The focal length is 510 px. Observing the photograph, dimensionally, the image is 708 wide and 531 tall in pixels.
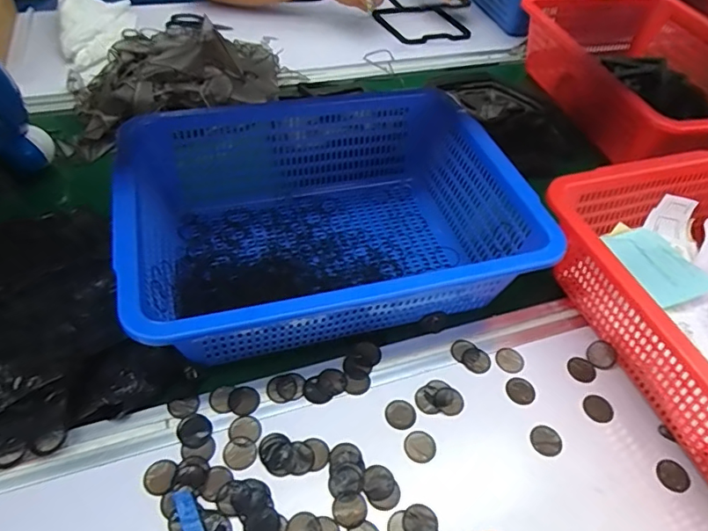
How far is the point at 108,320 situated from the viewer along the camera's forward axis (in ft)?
1.568

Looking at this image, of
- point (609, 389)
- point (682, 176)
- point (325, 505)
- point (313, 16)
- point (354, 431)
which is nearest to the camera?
point (325, 505)

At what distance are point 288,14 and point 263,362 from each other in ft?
2.473

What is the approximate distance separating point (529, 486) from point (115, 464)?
1.134 ft

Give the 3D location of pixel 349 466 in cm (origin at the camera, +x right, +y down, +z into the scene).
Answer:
(-0.4, 16.9, 42.8)

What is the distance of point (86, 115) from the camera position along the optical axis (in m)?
0.655

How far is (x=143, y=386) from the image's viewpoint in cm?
44.6

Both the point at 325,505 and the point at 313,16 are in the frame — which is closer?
the point at 325,505

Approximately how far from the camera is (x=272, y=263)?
572mm

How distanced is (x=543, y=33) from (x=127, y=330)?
78.6 centimetres

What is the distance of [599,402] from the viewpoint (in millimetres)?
488

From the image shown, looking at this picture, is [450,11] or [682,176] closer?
[682,176]

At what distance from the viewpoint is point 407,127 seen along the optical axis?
64.6 centimetres

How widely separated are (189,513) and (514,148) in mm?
546

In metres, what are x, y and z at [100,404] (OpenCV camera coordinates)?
(-0.215, 0.118, 0.430)

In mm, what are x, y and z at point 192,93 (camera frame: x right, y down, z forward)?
(-219, -232, 686)

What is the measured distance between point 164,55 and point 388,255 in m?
0.414

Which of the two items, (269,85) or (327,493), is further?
(269,85)

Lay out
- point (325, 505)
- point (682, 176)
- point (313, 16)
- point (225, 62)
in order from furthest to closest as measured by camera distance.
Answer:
point (313, 16) > point (225, 62) > point (682, 176) > point (325, 505)

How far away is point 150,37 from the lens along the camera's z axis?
73.2 cm

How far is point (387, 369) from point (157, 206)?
0.293 meters

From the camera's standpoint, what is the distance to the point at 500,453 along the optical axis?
0.451m

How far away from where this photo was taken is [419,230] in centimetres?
62.7
